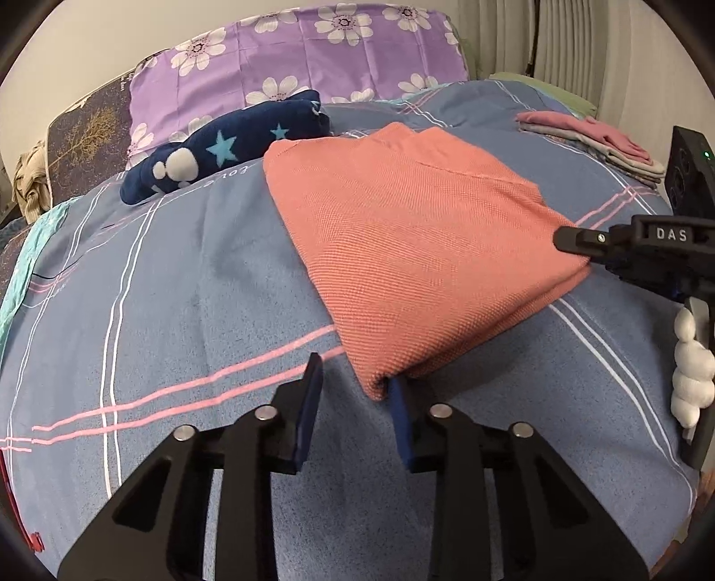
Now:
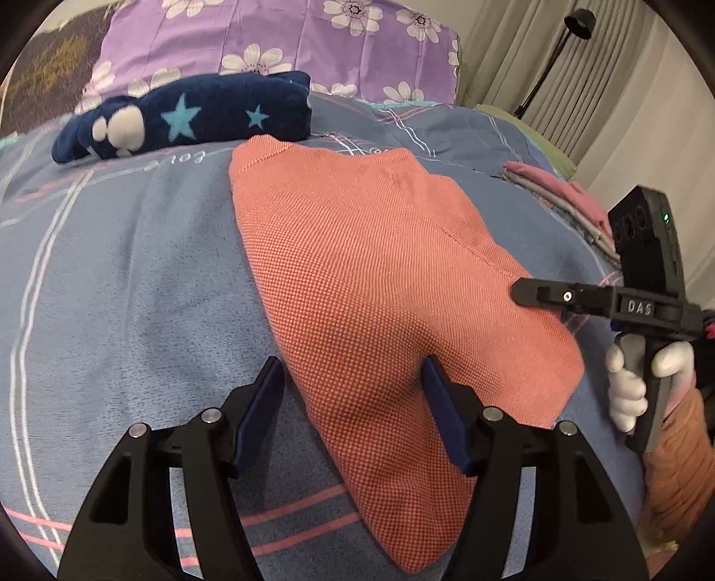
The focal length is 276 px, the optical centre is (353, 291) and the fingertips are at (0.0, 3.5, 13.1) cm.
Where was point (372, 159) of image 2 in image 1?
[370, 137]
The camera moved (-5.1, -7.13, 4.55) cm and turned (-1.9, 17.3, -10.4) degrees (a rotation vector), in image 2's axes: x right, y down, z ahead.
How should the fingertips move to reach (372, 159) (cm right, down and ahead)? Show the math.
Match in image 1: (370, 137)
Lens distortion: too large to triangulate
Estimated depth: about 24.1 cm
Right of the camera: about 1.7 cm
Down from the camera: about -12.5 cm
Offset = (right, down, depth) - fingertips = (1.7, -12.5, 24.1) - (0.0, 3.5, 13.1) = (1.7, -16.0, 11.0) cm
Between the fingers? no
